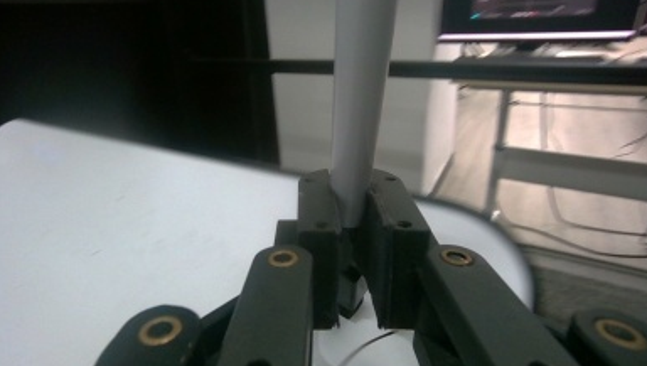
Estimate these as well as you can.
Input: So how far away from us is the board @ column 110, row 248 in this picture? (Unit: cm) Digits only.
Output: 18.6
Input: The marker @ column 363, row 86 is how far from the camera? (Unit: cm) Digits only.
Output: 7.7
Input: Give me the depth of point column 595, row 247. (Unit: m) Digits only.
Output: 1.565
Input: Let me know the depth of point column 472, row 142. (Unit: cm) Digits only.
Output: 269.8
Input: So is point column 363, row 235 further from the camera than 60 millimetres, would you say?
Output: yes
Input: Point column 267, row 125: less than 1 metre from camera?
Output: no
